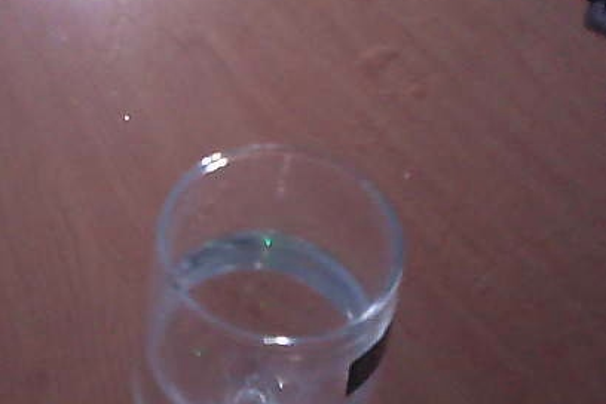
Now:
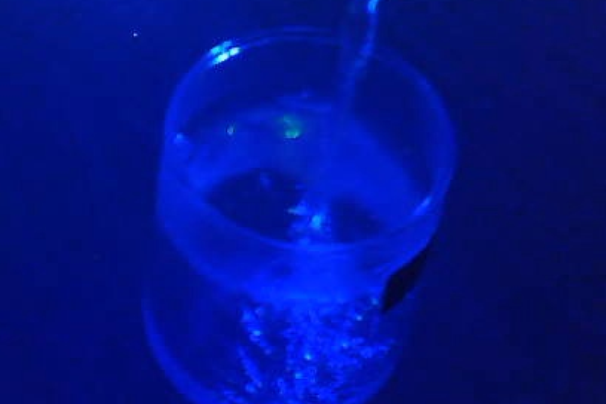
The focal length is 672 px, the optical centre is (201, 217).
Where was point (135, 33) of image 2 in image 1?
[127, 117]
